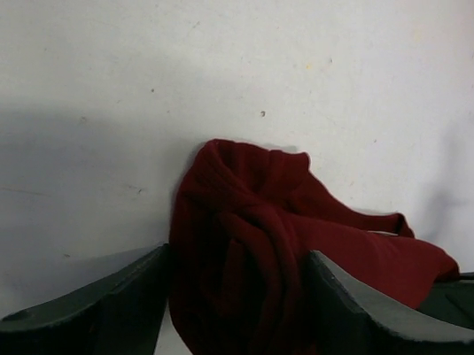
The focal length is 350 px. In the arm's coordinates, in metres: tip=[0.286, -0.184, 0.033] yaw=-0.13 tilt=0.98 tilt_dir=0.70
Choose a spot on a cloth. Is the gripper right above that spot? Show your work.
Cloth: pixel (243, 284)
Going straight down, the gripper lands at: (236, 255)
Offset right in the image ≈ -0.010 m (as if seen from straight overhead; perspective puts the point's pixel right of the landing spot)
Offset up in the image ≈ -0.005 m
Image right, in the arm's axes = (cos(yaw), sin(yaw)) = (cos(-0.13), sin(-0.13)) = (0.992, -0.130)
Image up, in the arm's axes = (-sin(yaw), cos(yaw)) = (0.130, 0.992)
Move = offset right × image right + offset up × image up = -0.010 × (0.992, -0.130) + (-0.005) × (0.130, 0.992) = (-0.011, -0.004) m
New position = tip + move = (0.286, -0.184) + (-0.011, -0.004) = (0.275, -0.188) m
Distance to move = √((-0.011)² + (-0.004)²) = 0.012 m
Lined up (within 0.02 m)? 0.012 < 0.02, so yes
